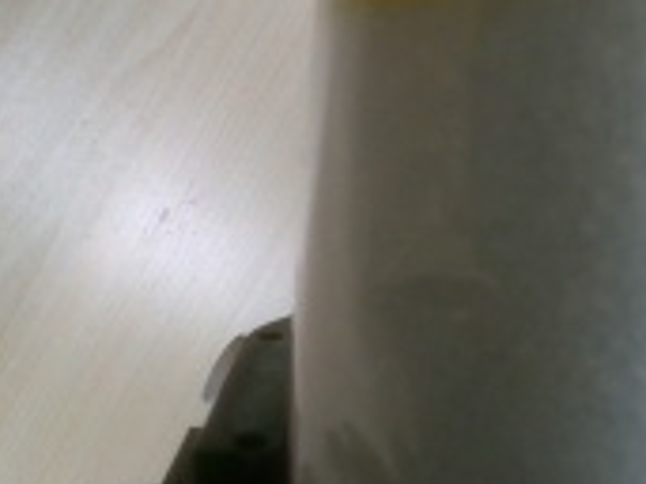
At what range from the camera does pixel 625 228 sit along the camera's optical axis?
0.172 ft

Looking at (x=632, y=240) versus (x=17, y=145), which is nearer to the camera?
(x=632, y=240)

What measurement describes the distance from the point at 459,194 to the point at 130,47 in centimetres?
23.1

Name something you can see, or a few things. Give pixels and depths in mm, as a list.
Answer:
- bag (572,364): 55 mm

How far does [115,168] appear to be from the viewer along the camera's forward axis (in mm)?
286

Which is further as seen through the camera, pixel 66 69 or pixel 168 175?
pixel 168 175

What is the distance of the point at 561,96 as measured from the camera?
0.169 feet

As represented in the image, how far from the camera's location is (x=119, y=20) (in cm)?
25.9

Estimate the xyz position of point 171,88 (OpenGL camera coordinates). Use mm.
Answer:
(-51, 52, -296)

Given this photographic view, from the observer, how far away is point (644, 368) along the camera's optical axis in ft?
0.177

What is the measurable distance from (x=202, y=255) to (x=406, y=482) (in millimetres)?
301

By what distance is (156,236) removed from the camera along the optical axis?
0.323 m

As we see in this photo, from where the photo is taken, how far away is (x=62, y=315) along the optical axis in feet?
0.962

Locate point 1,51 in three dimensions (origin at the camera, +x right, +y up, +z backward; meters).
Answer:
(-0.081, 0.048, -0.221)

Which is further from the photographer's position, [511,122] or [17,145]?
[17,145]

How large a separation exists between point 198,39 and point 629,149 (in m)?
0.264

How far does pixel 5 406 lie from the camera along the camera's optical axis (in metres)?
0.288

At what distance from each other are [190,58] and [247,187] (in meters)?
0.086
